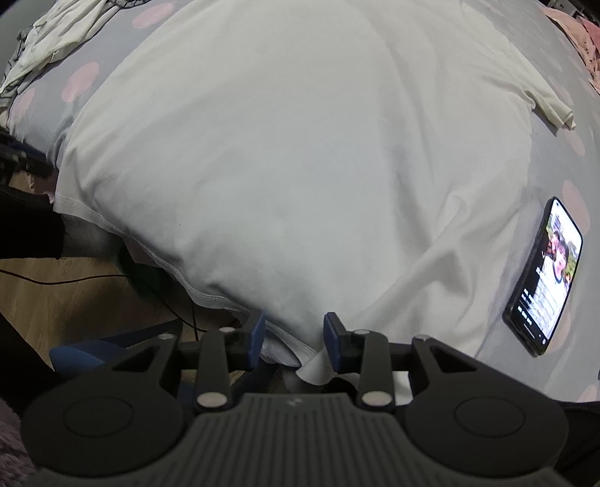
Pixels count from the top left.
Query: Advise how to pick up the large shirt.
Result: Pinch its hem gently and lift slowly so the fabric doesn't snag or bunch up.
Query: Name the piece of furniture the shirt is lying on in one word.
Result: Bed
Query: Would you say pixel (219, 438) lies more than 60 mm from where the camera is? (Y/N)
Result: N
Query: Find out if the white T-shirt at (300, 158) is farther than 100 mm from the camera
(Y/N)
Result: Y
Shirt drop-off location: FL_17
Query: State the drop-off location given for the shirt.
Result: The shirt should go to FL_17.
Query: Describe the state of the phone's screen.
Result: Lit up
